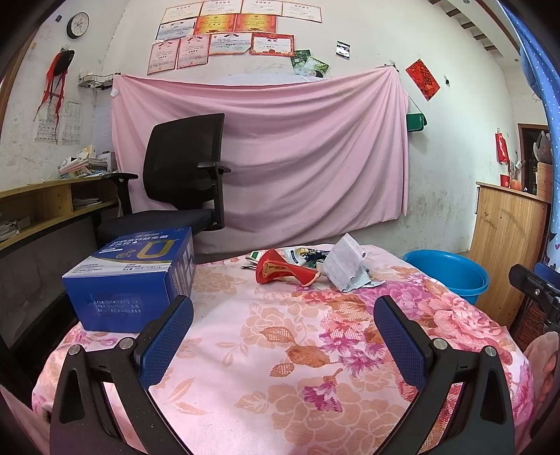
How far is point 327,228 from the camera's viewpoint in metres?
1.285

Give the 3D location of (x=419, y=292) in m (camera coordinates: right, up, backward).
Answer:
(0.209, -0.085, -0.268)

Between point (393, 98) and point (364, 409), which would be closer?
point (364, 409)

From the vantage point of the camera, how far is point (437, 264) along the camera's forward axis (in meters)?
0.544

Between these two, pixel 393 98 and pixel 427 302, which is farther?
pixel 393 98

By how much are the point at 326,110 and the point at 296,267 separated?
1156mm

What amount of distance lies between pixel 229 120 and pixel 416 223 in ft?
5.045

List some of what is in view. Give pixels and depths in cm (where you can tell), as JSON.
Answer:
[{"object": "blue cardboard box", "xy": [135, 277], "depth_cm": 16.9}, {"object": "black office chair", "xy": [182, 189], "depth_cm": 97.2}, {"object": "wooden desk", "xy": [53, 207]}, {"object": "pink sheet", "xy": [259, 154], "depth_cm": 111.2}, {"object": "floral-covered table", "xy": [280, 350], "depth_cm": 17.5}, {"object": "crumpled grey-white face mask", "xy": [345, 263], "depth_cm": 29.0}]

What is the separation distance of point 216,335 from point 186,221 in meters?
0.564

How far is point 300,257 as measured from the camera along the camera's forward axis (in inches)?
16.13

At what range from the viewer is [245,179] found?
1.131m

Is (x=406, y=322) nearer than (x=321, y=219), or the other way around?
(x=406, y=322)

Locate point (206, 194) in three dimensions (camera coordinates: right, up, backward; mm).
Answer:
(-358, 204, -986)

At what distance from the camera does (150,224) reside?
665mm

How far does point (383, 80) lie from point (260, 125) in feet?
3.168

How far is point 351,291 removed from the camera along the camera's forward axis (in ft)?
0.903

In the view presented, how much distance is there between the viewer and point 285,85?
1.019 metres

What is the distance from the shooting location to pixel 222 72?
3.198ft
